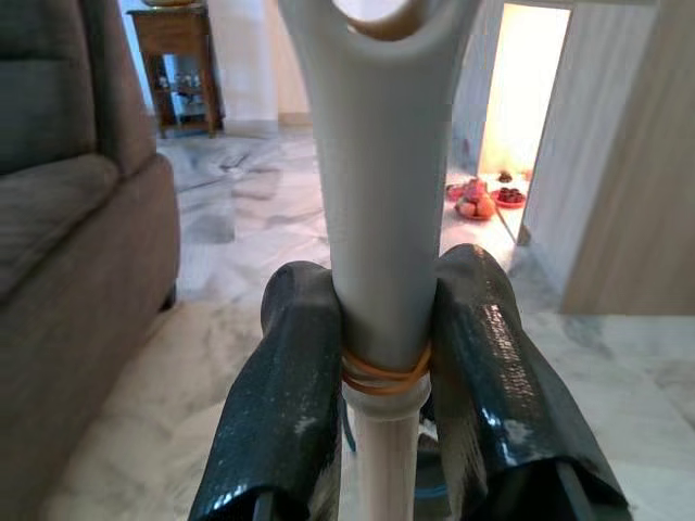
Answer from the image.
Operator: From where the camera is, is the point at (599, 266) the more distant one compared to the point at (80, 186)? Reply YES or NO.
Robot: YES
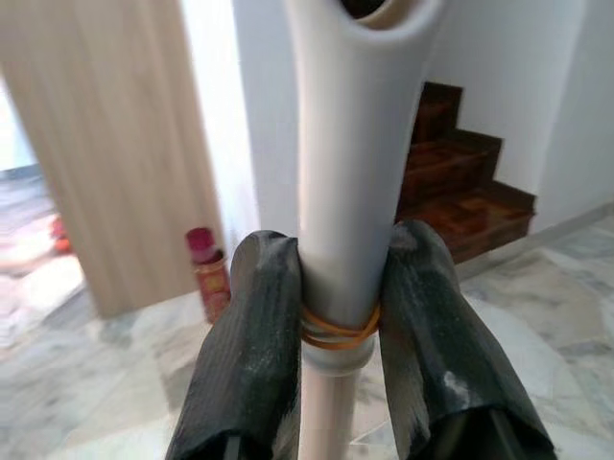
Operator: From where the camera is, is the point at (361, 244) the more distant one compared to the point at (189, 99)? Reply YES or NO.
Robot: NO
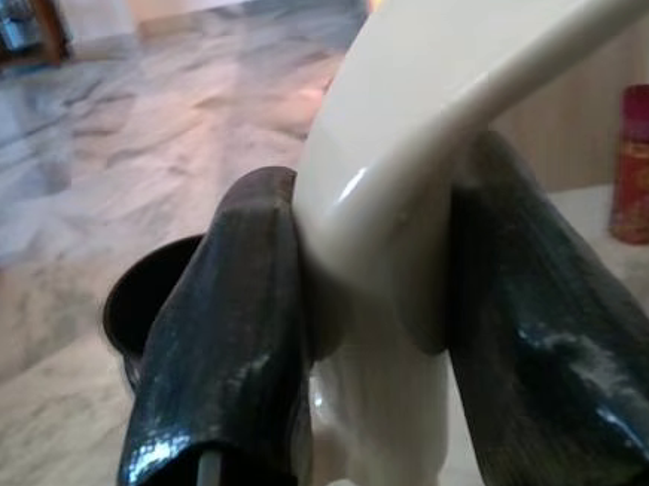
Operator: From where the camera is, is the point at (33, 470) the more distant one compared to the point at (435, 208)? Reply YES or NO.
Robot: YES
